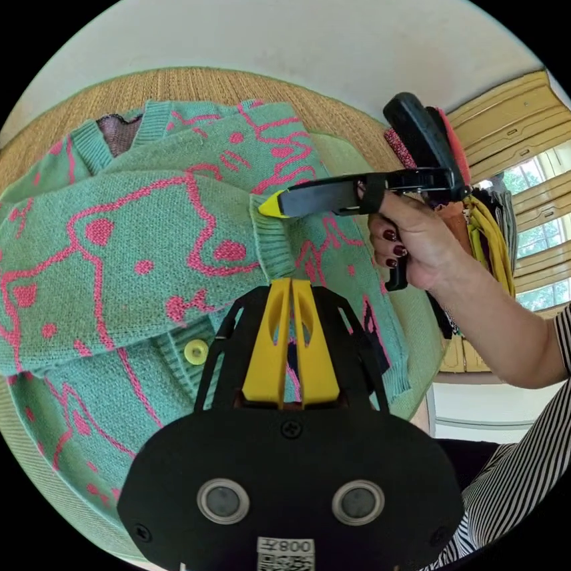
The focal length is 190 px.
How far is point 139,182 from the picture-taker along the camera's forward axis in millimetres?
117

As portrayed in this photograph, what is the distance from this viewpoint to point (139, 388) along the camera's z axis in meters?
0.114

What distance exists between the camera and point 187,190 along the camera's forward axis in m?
0.139

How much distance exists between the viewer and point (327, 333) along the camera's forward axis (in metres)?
0.084

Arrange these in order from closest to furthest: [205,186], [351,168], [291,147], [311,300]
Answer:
[311,300] < [205,186] < [291,147] < [351,168]

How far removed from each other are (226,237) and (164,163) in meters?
0.108

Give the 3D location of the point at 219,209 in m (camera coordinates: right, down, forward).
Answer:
(-0.059, -0.068, 0.154)

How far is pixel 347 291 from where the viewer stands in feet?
0.777

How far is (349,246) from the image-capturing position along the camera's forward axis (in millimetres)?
255

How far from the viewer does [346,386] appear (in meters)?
0.062

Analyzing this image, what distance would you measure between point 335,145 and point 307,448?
1.557 feet

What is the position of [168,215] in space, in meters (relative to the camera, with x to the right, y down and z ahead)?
(-0.095, -0.056, 0.129)

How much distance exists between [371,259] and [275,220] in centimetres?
16.9

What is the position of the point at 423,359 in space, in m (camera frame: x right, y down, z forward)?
(0.308, 0.164, 0.333)

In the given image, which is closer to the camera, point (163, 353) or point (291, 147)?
point (163, 353)

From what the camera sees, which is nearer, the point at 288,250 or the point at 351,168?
the point at 288,250

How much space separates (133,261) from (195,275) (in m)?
0.051

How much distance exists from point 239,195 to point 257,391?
0.573 feet

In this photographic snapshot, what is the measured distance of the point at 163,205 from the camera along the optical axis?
128mm

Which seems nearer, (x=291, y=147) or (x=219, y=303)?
(x=219, y=303)

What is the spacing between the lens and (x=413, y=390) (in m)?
0.299

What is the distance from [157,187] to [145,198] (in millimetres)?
14

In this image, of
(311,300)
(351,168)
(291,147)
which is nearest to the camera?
(311,300)
